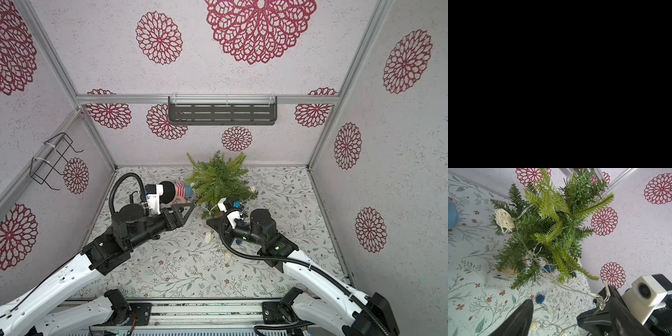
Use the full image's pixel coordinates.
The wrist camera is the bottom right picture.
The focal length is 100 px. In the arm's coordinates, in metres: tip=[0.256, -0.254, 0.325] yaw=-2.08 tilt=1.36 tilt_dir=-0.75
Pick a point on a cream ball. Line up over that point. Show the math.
Cream ball: pixel (504, 220)
Going straight down, the gripper lands at: (475, 335)
Offset right in the picture ~ -0.086 m, ignoring height (the point only appears right of the landing spot because of the viewpoint)
Offset up in the picture ~ 0.127 m
Picture right, in the arm's axes = (cos(yaw), sin(yaw)) = (cos(-2.08), sin(-2.08)) = (-0.487, -0.873)
Picture up, in the arm's axes = (-sin(yaw), cos(yaw)) = (0.873, -0.487)
Move = offset right * picture right + offset up * picture up = -0.086 * (-0.487, -0.873) + 0.127 * (0.873, -0.487) = (0.153, 0.013) m
New position = tip + move = (0.256, -0.254) + (0.153, 0.013) = (0.409, -0.241) m
Distance to move = sqrt(0.153**2 + 0.013**2) = 0.154 m
Lined up to begin with (within 0.02 m)? 0.154 >= 0.02, so no
